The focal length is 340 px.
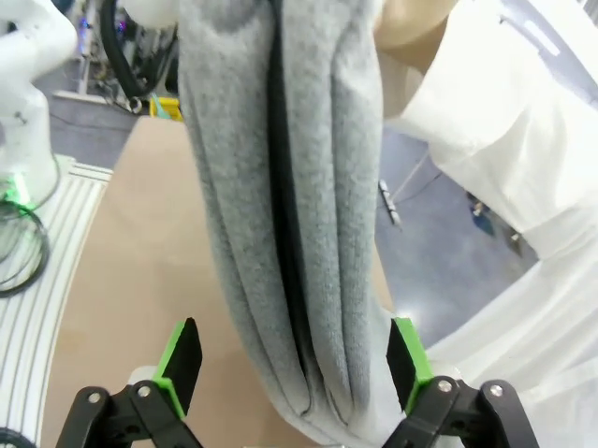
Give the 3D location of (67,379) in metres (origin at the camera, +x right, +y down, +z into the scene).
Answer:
(-0.302, 0.200, 0.336)

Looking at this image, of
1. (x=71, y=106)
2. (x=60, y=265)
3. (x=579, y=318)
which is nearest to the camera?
(x=579, y=318)

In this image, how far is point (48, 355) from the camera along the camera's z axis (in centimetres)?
43.5

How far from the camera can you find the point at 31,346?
43.1cm

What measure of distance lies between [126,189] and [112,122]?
175.4 centimetres

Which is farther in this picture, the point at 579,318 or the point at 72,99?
the point at 72,99

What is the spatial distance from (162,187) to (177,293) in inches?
9.37

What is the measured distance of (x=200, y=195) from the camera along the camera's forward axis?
25.97 inches

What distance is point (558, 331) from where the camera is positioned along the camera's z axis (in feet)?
1.169

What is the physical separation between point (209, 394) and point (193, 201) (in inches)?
14.47

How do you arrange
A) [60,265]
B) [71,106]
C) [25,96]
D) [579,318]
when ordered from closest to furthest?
1. [579,318]
2. [25,96]
3. [60,265]
4. [71,106]

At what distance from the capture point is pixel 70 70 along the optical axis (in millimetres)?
2146

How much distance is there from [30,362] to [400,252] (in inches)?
85.53

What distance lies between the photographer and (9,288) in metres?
0.473

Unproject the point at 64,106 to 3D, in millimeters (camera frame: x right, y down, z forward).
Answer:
(-1629, -832, 1864)

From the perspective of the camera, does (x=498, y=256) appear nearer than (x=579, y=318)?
No

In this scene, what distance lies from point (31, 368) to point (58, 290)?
0.548 feet

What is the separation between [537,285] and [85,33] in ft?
8.462

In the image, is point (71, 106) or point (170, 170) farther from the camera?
point (71, 106)

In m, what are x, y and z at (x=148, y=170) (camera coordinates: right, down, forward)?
(-0.310, -0.111, 0.648)

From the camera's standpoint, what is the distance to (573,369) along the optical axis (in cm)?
34.6

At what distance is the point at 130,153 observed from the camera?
65.8 cm

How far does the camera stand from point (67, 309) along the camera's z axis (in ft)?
1.310
